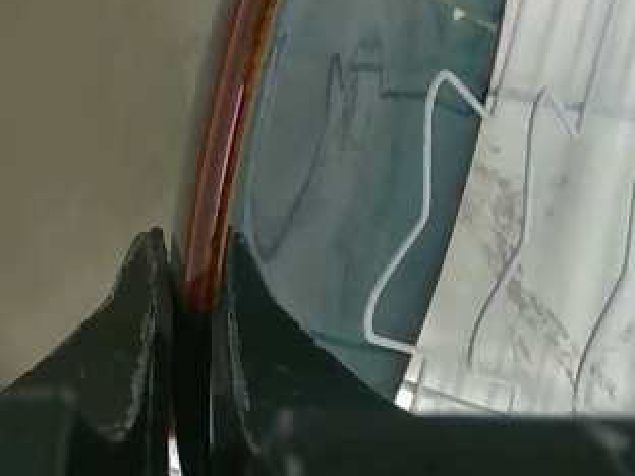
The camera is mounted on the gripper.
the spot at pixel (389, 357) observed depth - 27 centimeters
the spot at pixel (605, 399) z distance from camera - 30 centimeters
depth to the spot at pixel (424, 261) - 28 centimeters
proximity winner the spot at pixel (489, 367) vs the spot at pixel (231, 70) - The spot at pixel (231, 70)
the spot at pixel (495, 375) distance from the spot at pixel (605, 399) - 4 centimeters
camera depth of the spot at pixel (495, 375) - 31 centimeters
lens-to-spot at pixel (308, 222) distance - 18 centimeters
